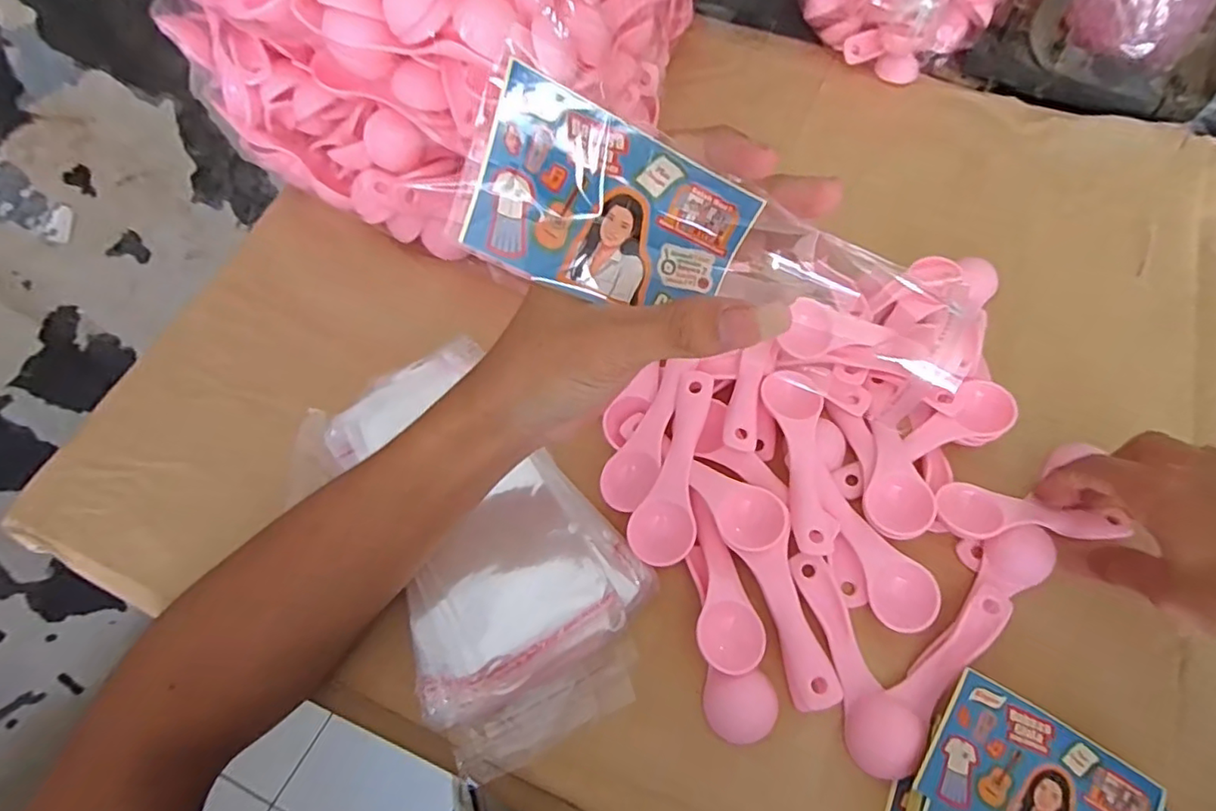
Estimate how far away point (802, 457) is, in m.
0.32
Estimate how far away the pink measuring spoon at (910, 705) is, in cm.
28.5
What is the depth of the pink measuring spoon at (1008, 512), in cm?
31.5
